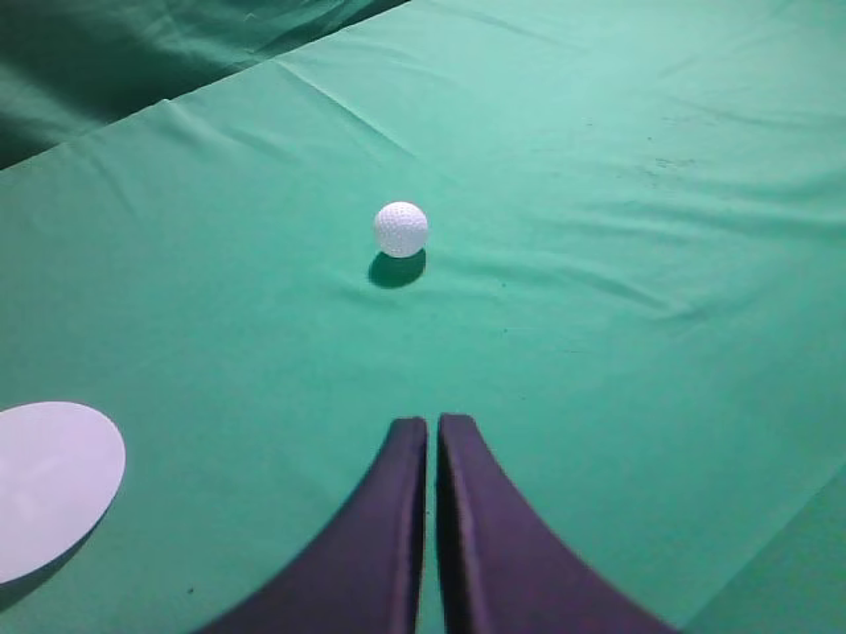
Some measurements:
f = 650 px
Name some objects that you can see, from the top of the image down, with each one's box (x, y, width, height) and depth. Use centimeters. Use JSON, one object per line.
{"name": "white golf ball", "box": [374, 201, 54, 57], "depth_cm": 44.3}
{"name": "white plate", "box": [0, 402, 126, 182], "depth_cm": 37.6}

